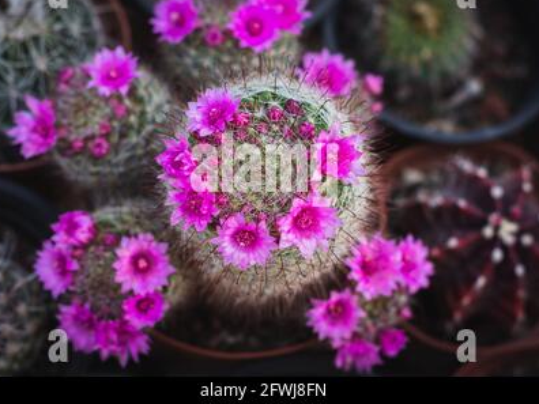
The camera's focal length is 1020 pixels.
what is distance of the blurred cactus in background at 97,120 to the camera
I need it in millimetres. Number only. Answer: 311
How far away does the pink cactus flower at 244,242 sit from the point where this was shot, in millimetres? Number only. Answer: 267
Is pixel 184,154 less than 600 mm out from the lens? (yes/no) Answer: yes
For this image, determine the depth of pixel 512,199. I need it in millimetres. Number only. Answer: 368
